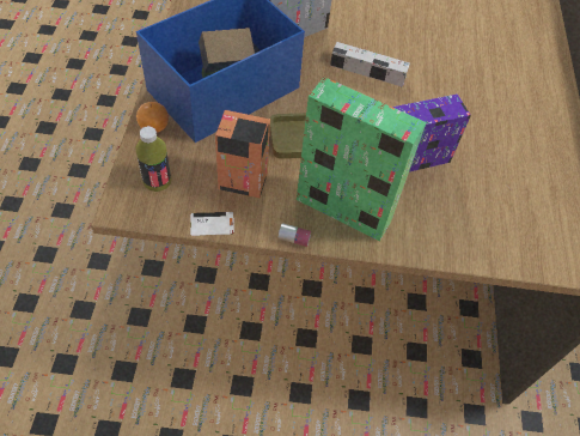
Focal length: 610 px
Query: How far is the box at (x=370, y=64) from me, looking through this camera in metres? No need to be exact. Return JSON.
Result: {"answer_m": 1.5}
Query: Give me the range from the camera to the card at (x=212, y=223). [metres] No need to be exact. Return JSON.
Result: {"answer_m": 1.3}
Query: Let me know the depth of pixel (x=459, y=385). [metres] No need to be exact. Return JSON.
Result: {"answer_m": 1.8}
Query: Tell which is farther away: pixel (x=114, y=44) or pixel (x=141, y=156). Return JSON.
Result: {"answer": "pixel (x=114, y=44)"}
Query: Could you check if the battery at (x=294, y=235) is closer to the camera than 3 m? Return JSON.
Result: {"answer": true}
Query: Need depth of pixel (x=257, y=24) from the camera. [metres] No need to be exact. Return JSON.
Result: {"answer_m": 1.5}
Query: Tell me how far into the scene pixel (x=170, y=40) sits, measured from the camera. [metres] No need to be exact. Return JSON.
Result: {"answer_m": 1.4}
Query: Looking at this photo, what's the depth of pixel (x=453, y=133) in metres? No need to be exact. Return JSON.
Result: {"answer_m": 1.3}
